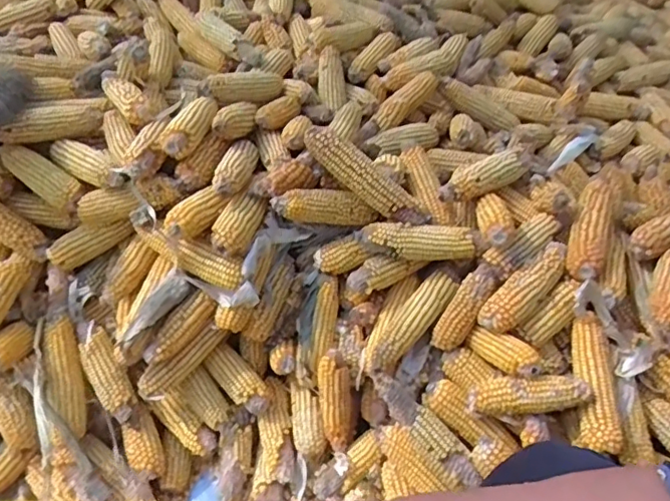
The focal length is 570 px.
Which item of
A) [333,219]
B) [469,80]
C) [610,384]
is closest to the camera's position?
[610,384]

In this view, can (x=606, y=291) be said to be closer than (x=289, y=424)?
Yes

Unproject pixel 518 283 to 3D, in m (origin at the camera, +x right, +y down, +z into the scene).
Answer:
(0.239, 0.043, 0.742)

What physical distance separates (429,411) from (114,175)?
0.52 m

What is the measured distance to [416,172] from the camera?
2.739 ft

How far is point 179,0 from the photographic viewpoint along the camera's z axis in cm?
115.6

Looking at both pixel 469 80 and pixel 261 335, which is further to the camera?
pixel 469 80

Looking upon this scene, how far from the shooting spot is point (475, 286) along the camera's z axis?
754 mm

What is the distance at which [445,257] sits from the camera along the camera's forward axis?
801 millimetres

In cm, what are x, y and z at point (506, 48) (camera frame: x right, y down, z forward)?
(32.3, -38.2, 107.3)

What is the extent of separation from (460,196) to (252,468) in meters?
0.50

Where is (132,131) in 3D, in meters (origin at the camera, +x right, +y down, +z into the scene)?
(-0.298, -0.175, 0.836)

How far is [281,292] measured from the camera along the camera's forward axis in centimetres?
83.1

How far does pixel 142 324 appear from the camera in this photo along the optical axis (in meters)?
0.75

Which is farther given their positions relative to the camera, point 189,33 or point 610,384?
point 189,33

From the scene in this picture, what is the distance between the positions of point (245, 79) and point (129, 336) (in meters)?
0.44

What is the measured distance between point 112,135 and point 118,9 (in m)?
0.42

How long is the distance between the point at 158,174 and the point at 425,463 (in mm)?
535

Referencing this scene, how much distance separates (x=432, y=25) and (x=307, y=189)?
0.47 metres

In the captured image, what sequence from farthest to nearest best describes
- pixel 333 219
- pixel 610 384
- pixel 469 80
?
pixel 469 80, pixel 333 219, pixel 610 384

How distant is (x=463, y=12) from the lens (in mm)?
1024

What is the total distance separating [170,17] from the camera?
111.6 centimetres

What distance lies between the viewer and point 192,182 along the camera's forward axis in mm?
800
